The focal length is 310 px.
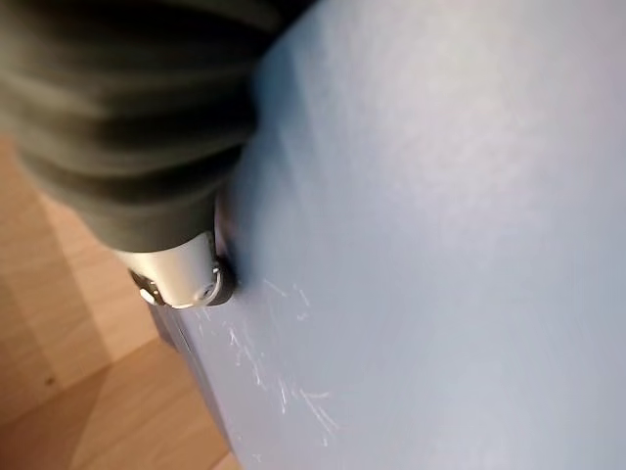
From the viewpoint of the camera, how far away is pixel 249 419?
152mm

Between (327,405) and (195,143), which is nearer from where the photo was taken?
(195,143)

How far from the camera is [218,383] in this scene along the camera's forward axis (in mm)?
169

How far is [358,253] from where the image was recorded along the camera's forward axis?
2.53 inches

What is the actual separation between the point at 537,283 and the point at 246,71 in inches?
2.42

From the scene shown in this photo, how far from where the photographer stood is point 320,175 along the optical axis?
0.063m

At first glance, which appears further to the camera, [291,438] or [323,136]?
[291,438]

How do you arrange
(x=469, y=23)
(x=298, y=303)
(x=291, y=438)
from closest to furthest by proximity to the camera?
(x=469, y=23) → (x=298, y=303) → (x=291, y=438)

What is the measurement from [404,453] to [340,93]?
0.100 meters

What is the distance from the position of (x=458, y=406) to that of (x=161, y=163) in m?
0.077

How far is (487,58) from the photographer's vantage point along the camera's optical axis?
3.8 centimetres

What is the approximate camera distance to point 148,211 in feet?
0.222

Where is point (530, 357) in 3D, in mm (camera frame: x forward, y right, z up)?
(49, 37, -17)

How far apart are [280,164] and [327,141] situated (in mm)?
14

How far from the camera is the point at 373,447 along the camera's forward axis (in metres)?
0.100

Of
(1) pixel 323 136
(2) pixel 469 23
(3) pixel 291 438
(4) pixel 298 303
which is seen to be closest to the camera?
(2) pixel 469 23

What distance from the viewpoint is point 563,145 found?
3.7cm

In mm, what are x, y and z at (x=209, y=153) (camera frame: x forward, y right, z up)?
(66, -19, 21)

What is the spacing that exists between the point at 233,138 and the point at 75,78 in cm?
2.8

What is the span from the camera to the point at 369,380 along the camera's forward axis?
78 millimetres

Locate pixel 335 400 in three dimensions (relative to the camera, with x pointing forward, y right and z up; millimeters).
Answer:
(92, 11, -45)

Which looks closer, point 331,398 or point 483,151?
point 483,151
